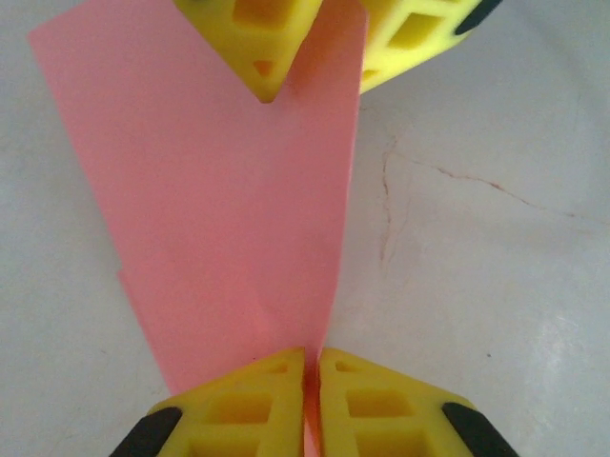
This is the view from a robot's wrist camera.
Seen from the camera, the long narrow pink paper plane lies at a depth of 118 mm.
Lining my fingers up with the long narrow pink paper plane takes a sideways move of 29 mm left.
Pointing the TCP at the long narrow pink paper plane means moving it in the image up.
